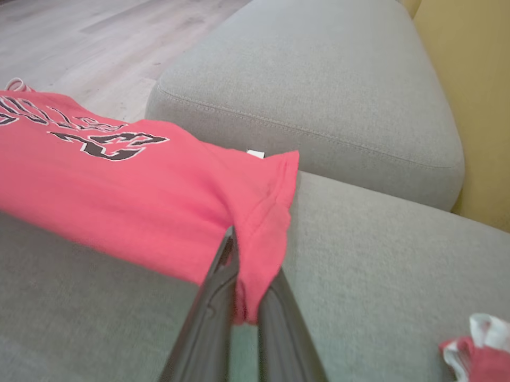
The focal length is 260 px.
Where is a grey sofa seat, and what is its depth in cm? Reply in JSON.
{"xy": [306, 78], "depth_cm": 43.6}
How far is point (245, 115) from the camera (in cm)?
40.7
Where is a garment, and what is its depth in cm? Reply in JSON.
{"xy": [498, 356], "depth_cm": 12.9}
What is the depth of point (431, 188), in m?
0.392
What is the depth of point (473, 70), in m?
0.495
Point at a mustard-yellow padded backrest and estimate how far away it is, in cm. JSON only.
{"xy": [502, 44], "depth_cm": 43.1}
